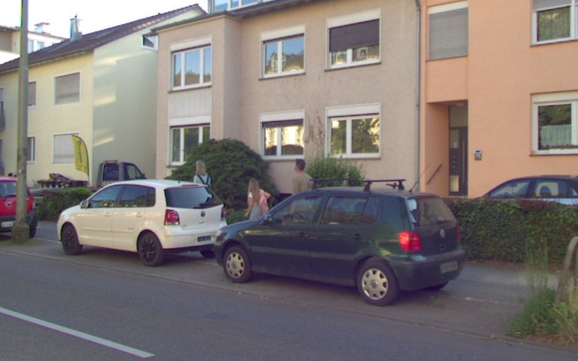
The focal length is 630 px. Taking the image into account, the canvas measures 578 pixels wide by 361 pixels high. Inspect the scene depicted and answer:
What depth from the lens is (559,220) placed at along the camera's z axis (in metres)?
10.1

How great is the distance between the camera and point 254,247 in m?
8.91

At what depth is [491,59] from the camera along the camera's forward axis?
60.0 ft

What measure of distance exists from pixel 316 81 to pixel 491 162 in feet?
22.9

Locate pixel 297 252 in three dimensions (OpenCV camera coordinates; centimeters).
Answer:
(10, 93, 839)

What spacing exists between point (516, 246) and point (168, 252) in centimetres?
581

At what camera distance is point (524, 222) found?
10.5m

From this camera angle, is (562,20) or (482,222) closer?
(482,222)

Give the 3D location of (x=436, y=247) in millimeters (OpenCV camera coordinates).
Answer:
(1770, 788, 7651)

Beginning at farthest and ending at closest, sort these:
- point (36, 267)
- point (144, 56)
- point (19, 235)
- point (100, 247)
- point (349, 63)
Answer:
point (144, 56) > point (349, 63) > point (19, 235) > point (100, 247) > point (36, 267)

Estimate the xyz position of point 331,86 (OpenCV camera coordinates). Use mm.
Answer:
(1477, -3204, 21991)

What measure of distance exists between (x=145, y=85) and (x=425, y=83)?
19100 millimetres

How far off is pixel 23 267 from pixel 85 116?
22671mm

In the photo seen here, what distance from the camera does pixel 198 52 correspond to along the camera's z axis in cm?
2806

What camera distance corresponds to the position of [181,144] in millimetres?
25841

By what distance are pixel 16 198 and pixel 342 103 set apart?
443 inches

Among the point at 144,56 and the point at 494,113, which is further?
the point at 144,56

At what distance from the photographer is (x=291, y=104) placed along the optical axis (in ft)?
75.9

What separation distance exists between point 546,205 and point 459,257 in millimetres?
3034

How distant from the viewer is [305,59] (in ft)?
74.6

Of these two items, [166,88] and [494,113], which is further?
[166,88]

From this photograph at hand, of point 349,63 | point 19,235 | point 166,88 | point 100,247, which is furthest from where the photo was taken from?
point 166,88

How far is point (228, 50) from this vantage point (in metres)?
24.3
